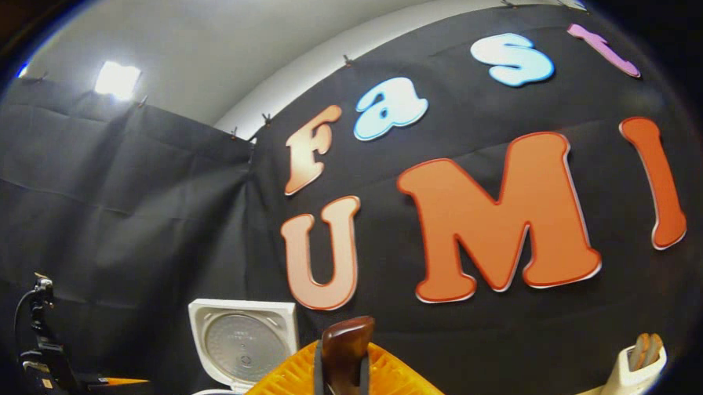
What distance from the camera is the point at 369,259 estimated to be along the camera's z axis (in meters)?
0.524

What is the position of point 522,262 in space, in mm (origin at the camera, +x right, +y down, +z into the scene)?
(291, 112, 339)

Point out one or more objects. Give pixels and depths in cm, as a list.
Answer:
- wooden spoon (347,361): 9.9 cm

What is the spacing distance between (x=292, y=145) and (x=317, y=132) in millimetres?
124

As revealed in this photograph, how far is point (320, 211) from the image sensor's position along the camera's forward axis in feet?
2.153

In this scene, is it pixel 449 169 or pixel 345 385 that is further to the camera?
pixel 449 169

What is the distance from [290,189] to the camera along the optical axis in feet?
2.546

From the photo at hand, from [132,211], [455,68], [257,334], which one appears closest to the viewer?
[257,334]

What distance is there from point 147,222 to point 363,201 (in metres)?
0.789

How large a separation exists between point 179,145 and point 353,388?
1.081 metres

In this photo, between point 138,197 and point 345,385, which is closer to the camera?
point 345,385

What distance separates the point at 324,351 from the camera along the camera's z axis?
0.100 meters

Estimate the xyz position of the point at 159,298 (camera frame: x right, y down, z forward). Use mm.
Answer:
(-713, 395, 657)

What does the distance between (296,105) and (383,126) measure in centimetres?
49.3

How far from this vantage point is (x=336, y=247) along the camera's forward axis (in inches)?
23.06

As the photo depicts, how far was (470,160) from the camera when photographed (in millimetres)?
442

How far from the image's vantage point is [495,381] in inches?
11.70

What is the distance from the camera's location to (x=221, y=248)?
88.3 centimetres
